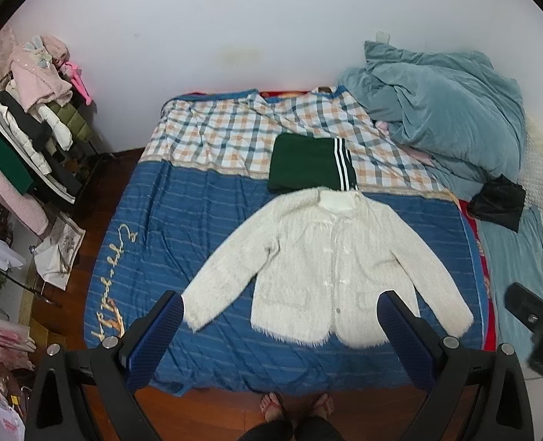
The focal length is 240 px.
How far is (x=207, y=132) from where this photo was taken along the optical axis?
111.0 cm

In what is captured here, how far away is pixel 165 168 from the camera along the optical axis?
3.221ft

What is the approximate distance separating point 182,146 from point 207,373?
984 mm

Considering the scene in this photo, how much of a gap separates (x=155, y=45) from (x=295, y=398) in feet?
6.757

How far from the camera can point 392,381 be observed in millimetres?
522

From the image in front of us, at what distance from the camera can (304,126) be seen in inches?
42.46

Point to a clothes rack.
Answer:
(22, 146)

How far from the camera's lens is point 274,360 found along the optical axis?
1.869ft

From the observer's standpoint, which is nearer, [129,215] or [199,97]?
[129,215]

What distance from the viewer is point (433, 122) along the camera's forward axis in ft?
2.392

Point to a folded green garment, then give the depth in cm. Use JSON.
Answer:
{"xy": [308, 165], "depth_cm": 89.1}

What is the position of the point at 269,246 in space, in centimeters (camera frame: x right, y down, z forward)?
(-0.7, 8.5, 76.9)

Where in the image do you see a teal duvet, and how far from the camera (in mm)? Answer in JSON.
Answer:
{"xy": [442, 115], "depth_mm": 696}

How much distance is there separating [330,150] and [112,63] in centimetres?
152.4

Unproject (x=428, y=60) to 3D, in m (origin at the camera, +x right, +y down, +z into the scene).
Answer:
(0.824, -0.854, 0.828)

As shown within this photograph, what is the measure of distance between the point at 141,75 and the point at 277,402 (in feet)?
6.583

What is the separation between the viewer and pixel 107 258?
2.423ft

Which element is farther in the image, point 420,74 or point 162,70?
point 162,70

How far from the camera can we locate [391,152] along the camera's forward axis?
0.956 meters

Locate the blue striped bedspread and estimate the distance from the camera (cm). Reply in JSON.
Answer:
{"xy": [185, 223], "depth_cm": 84.2}
